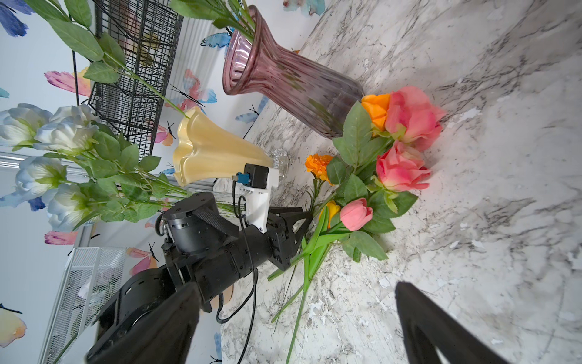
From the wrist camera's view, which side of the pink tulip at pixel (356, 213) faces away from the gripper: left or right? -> right
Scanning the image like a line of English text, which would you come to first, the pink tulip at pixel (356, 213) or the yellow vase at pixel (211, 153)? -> the yellow vase
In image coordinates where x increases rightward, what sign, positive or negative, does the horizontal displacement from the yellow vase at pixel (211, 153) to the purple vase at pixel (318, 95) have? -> positive
